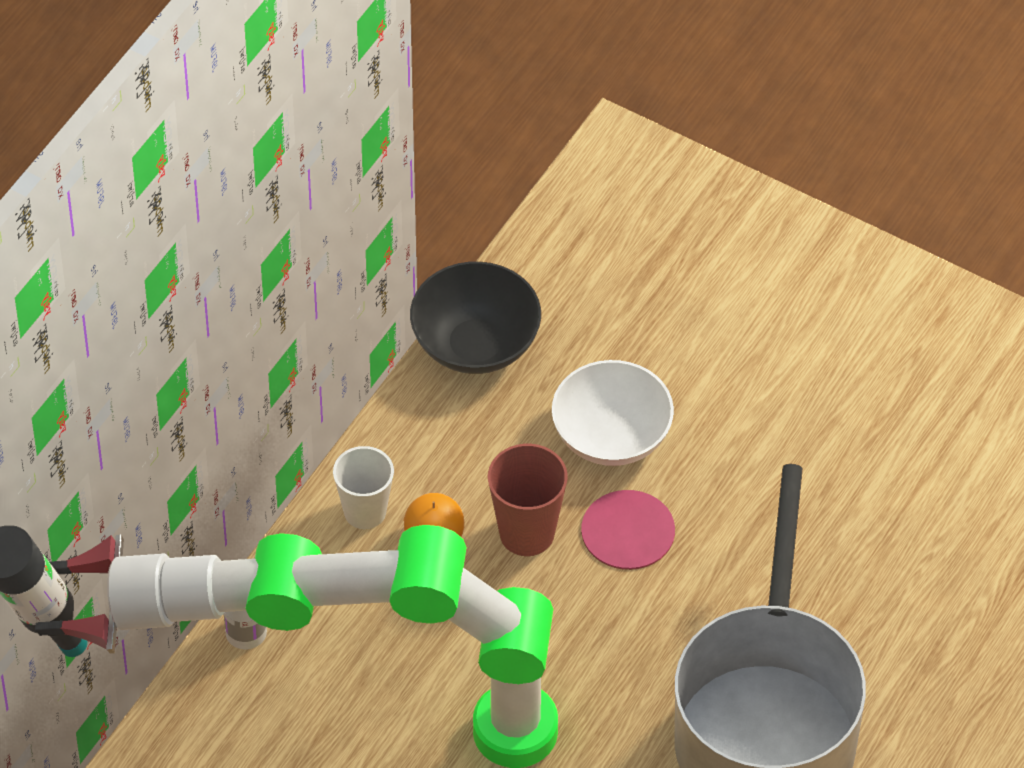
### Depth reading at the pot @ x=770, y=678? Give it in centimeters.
505 cm

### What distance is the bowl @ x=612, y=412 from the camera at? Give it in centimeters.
525 cm

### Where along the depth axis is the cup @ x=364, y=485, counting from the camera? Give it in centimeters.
518 cm

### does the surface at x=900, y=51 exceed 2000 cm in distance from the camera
No

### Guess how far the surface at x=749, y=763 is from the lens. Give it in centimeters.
486 cm

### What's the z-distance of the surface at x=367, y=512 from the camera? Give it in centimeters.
513 cm

